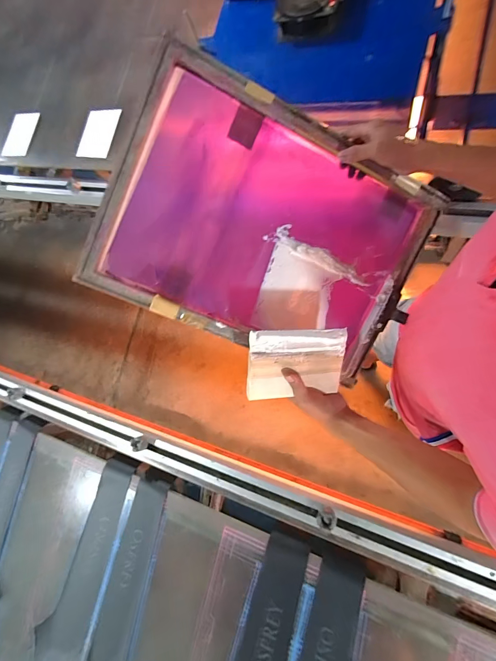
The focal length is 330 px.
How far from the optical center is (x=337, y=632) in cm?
63.9

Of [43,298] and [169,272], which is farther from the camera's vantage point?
[43,298]

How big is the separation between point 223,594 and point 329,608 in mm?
232

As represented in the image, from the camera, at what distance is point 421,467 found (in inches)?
17.77

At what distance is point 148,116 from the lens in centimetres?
50.7

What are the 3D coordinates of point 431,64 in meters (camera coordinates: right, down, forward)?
(0.386, -0.560, 0.693)

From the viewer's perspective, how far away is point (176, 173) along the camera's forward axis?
0.549 m

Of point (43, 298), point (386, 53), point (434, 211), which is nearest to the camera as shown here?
point (434, 211)

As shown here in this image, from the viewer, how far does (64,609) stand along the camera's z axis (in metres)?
0.867

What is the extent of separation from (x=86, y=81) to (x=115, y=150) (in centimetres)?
33.6

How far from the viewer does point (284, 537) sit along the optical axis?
72.6 cm

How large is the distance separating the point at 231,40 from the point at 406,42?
16.42 inches

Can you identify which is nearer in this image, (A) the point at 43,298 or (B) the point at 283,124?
(B) the point at 283,124

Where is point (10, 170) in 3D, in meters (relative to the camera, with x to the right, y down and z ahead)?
(-0.966, -0.651, 1.340)

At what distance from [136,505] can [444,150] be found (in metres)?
0.989

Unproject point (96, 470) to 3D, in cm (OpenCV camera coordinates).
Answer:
(-42.3, 39.2, 91.8)

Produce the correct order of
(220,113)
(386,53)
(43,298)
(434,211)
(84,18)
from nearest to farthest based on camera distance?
(220,113) < (434,211) < (386,53) < (84,18) < (43,298)

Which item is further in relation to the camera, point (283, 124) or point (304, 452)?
point (304, 452)

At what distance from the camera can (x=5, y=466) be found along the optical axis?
101.4 centimetres

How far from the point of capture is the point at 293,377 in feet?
1.738

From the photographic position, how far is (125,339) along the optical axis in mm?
1863

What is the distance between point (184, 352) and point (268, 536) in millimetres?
1072

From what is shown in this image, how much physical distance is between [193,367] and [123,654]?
105.3 centimetres
